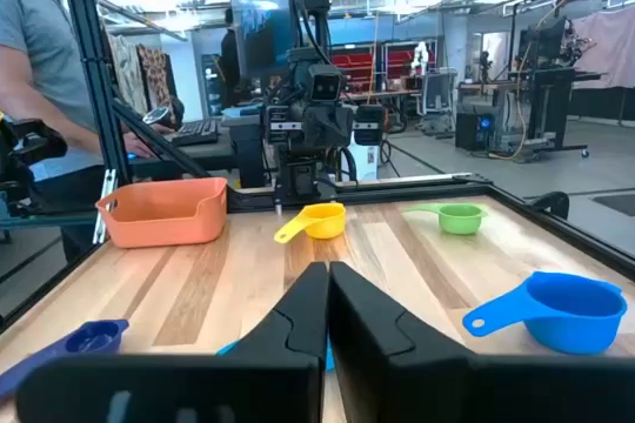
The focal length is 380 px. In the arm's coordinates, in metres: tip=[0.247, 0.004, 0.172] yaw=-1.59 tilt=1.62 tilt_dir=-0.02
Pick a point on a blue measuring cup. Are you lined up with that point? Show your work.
Blue measuring cup: pixel (581, 329)
Where the gripper would land if lowered straight down: below the image
Gap right in the image ≈ 0.222 m
Gap up in the image ≈ 0.176 m
Image right, in the arm's axes = (cos(yaw), sin(yaw)) = (cos(-1.59), sin(-1.59)) = (-0.019, -1.000)
Image up, in the arm's axes = (-sin(yaw), cos(yaw)) = (1.000, -0.019)
Move = gap right × image right + gap up × image up = 0.222 × (-0.019, -1.000) + 0.176 × (1.000, -0.019) = (0.172, -0.225) m
Target = tip + move = (0.247, 0.004) + (0.172, -0.225) = (0.419, -0.221) m
Distance to move = √(0.172² + (-0.225)²) = 0.283 m
Lined up (within 0.02 m)? 0.283 ≥ 0.02, so no
